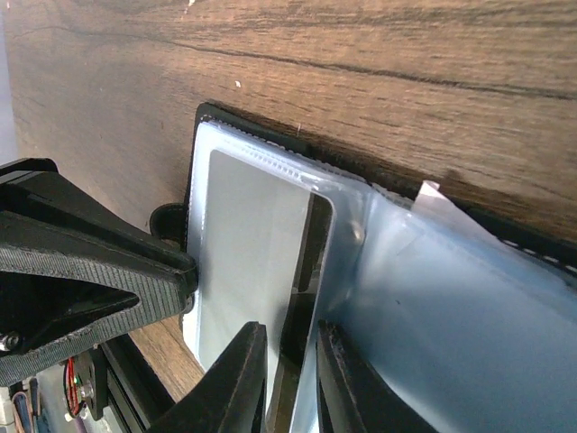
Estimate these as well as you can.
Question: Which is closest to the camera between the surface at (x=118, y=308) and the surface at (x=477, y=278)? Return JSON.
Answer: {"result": "surface at (x=477, y=278)"}

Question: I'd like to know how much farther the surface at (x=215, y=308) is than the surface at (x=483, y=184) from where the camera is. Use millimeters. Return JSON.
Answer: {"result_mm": 59}

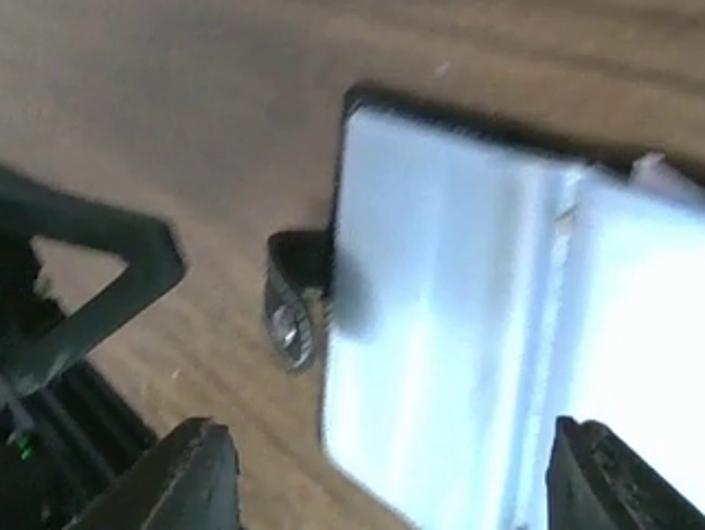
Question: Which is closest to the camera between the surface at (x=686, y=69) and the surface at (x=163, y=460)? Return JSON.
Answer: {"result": "surface at (x=163, y=460)"}

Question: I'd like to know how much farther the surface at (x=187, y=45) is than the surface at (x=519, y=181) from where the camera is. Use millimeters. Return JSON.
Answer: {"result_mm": 119}

